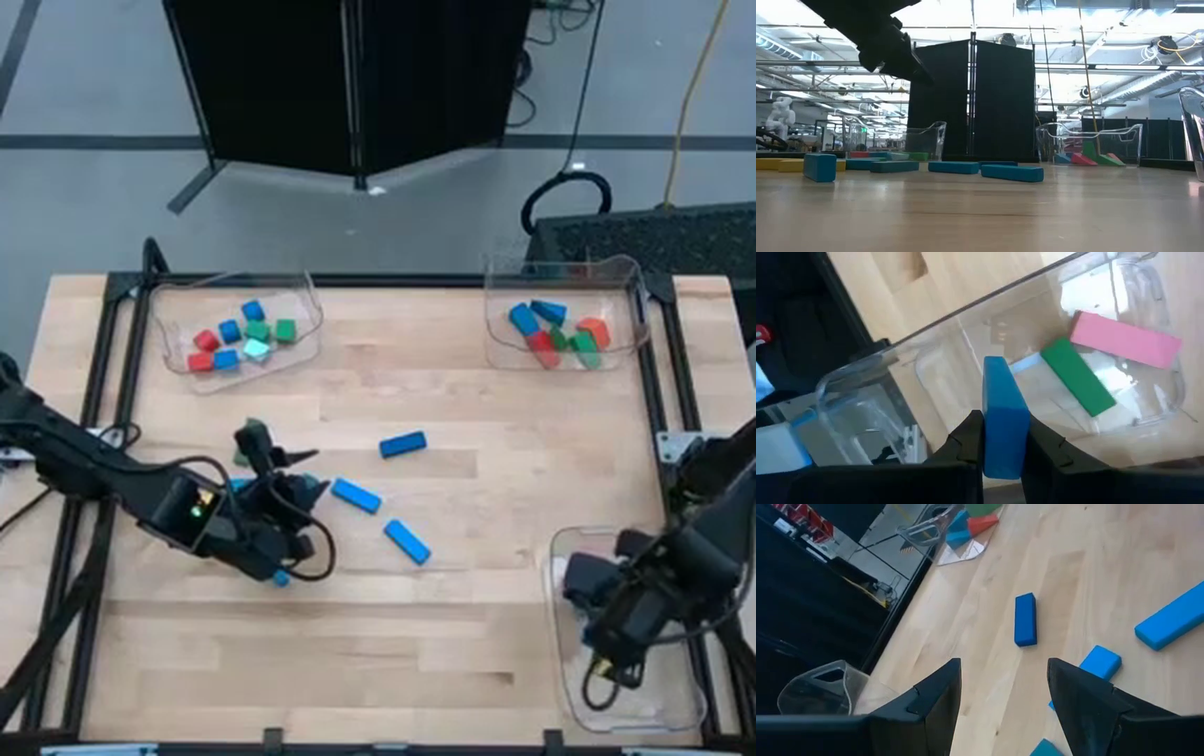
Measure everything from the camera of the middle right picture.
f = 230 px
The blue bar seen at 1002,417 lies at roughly 0.08 m from the camera.
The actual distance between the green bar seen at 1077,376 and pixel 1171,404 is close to 0.09 m.
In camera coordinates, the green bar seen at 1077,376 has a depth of 0.19 m.
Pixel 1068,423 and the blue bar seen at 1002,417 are 0.17 m apart.
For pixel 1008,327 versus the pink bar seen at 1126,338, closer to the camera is the pink bar seen at 1126,338.
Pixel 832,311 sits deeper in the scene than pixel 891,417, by 0.20 m.
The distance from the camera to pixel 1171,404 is 0.20 m.
